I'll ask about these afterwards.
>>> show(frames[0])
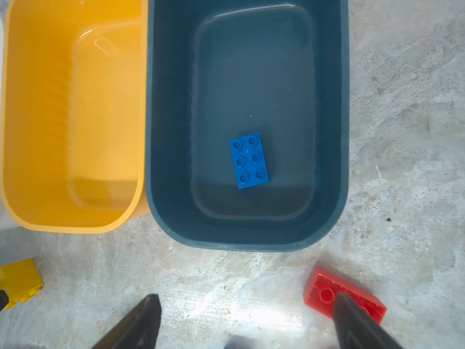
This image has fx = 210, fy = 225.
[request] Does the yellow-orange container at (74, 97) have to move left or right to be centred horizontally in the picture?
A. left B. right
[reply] B. right
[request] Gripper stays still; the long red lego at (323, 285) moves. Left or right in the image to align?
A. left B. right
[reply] A. left
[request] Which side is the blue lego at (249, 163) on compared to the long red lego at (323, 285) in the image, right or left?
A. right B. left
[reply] B. left
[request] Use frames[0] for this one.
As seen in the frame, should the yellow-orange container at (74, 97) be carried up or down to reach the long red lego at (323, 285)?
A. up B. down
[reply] B. down
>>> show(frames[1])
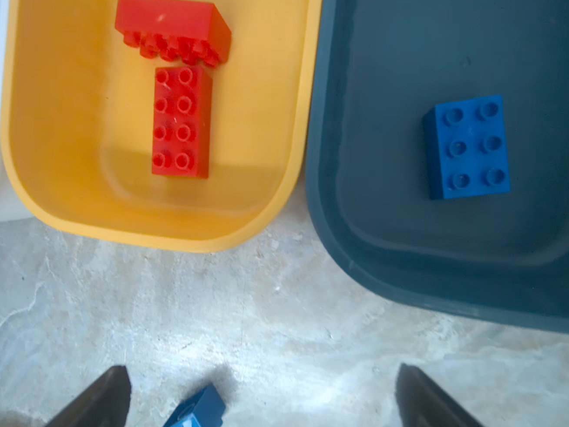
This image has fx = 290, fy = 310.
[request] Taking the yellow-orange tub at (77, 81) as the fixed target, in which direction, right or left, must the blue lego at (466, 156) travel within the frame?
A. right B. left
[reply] B. left
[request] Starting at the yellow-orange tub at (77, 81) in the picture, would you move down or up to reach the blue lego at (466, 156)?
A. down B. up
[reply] A. down
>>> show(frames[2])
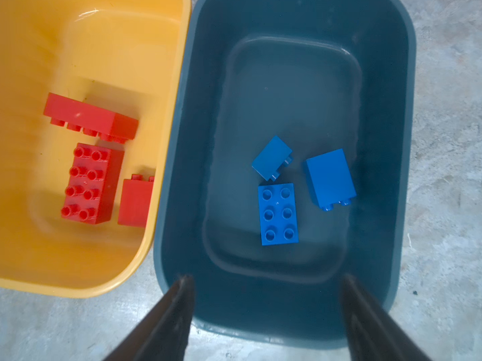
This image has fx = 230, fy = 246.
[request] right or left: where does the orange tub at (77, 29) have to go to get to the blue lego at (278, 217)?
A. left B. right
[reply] B. right
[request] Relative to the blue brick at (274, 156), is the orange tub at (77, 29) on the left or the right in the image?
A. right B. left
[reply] B. left
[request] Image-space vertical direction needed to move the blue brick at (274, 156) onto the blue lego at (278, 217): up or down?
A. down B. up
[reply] A. down
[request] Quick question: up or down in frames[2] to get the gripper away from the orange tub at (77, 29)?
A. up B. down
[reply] B. down
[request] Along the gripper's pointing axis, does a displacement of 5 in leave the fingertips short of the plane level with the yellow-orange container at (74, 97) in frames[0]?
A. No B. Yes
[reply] B. Yes
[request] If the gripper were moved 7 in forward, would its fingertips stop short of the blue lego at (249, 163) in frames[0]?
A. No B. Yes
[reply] A. No
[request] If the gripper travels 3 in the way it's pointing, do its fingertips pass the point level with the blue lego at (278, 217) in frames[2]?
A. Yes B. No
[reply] B. No
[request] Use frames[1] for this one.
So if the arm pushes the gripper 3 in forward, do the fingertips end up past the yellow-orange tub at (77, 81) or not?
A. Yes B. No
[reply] B. No
